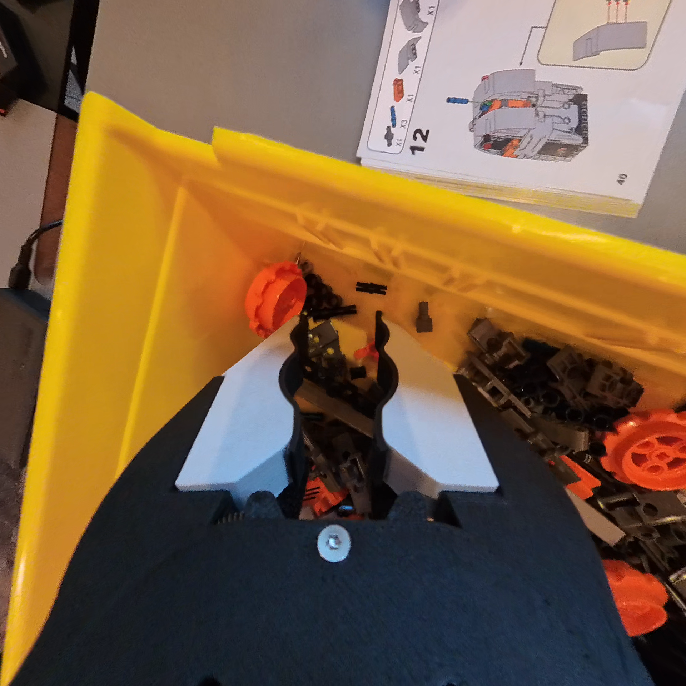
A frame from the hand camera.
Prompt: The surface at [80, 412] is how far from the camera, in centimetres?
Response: 9.1 centimeters.

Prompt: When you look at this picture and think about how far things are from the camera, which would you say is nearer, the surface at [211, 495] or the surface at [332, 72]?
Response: The surface at [211, 495] is nearer the lens.

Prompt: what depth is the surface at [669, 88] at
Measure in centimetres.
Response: About 11.6 centimeters from the camera.

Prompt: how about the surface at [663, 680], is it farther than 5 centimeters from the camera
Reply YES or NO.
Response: YES

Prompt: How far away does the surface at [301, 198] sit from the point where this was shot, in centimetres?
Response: Close to 7.0 centimeters.

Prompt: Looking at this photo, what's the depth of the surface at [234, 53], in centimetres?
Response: It's 15.8 centimeters away.

